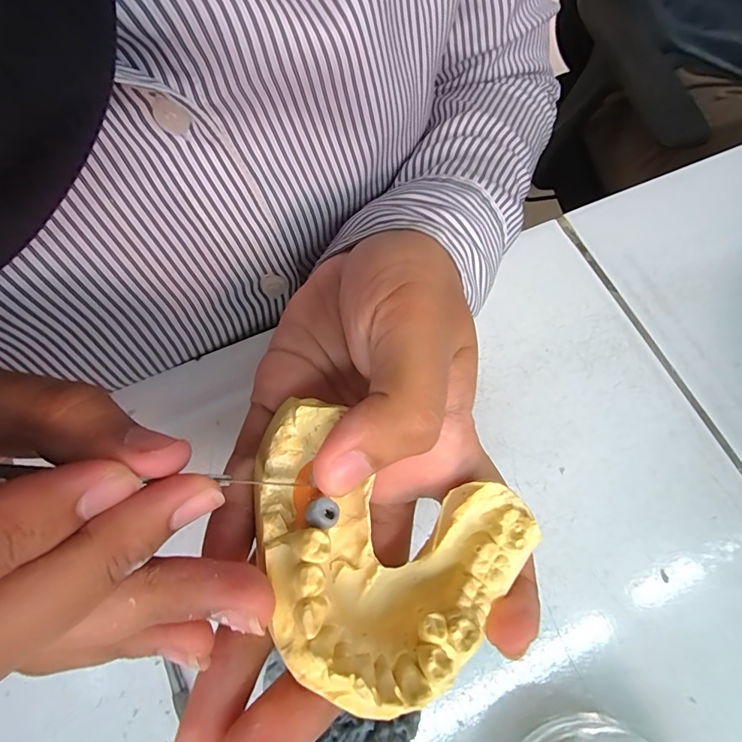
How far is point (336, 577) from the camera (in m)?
0.090
